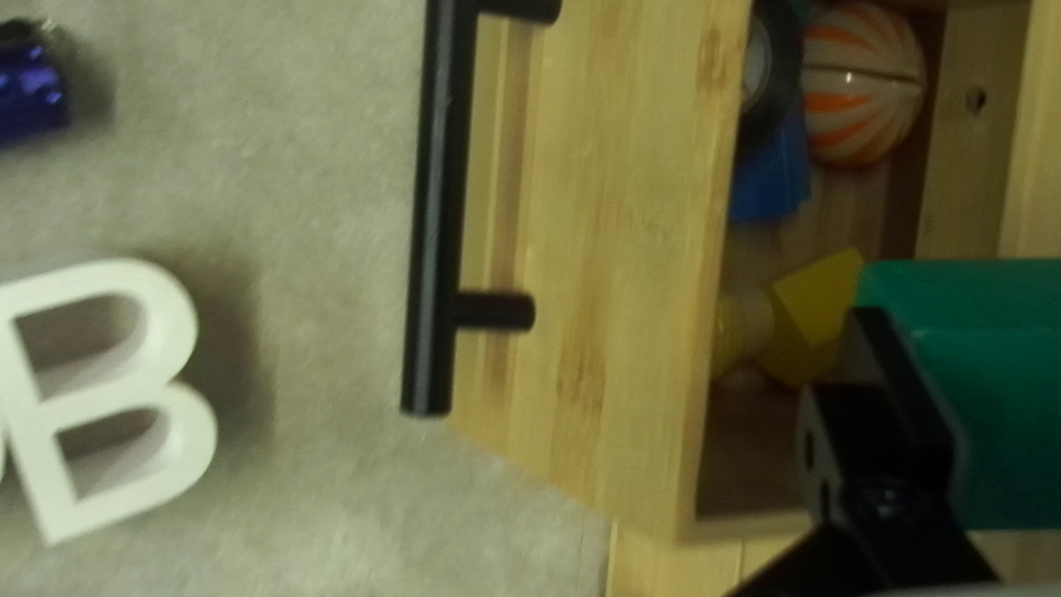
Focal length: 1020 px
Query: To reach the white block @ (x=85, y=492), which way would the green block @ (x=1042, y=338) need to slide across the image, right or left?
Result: left
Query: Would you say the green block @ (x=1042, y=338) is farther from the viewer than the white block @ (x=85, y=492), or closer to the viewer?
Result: closer
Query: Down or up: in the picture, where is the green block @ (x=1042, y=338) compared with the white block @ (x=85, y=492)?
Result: up
